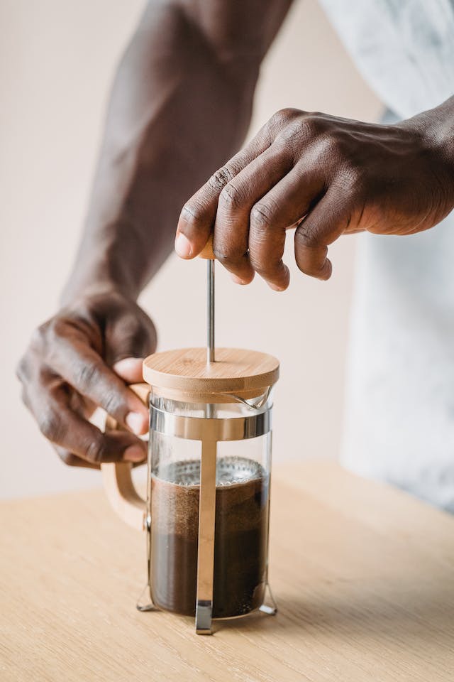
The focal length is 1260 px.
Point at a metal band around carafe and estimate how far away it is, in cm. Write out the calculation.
Pixel: (209, 425)
Opposite edges: (150, 424), (270, 427)
Apparent size = √((270 − 150)² + (427 − 424)²) = 120 px
Physical size ≈ 7.2 cm
Depth = focal length × physical size ÷ apparent size = 1260 × 7.2 ÷ 120 = 75.6 cm
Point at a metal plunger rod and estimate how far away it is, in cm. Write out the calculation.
Pixel: (210, 310)
Opposite edges: (208, 364), (210, 258)
Apparent size = √((210 − 208)² + (364 − 258)²) = 106 px
Physical size ≈ 6.4 cm
Depth = focal length × physical size ÷ apparent size = 1260 × 6.4 ÷ 106 = 76.1 cm
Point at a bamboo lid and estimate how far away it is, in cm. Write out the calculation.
Pixel: (211, 375)
Opposite edges: (143, 372), (278, 372)
Apparent size = 278 − 143 = 135 px
Physical size ≈ 8.0 cm
Depth = focal length × physical size ÷ apparent size = 1260 × 8.0 ÷ 135 = 74.7 cm
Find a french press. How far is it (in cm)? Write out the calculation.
Pixel: (204, 479)
Opposite edges: (201, 633), (210, 255)
Apparent size = √((210 − 201)² + (633 − 255)²) = 378 px
Physical size ≈ 22.9 cm
Depth = focal length × physical size ÷ apparent size = 1260 × 22.9 ÷ 378 = 76.3 cm
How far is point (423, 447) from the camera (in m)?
1.068
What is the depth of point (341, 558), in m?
0.876
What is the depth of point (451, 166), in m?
0.730
